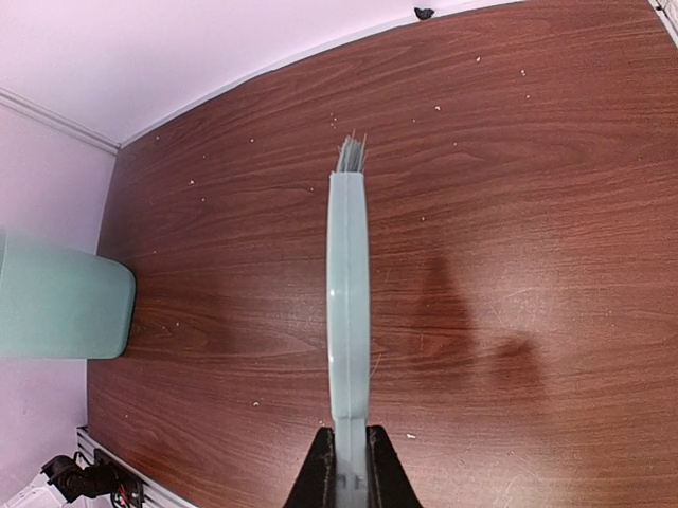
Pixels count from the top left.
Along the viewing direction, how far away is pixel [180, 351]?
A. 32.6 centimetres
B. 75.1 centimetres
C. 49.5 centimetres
C
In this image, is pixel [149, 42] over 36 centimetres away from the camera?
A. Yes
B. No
A
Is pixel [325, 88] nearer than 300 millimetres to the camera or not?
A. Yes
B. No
B
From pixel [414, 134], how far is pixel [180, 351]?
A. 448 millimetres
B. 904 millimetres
A
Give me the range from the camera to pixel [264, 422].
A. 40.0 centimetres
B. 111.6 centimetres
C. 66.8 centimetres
A
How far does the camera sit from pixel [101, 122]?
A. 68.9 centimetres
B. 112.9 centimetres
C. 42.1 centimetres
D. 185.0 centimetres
A
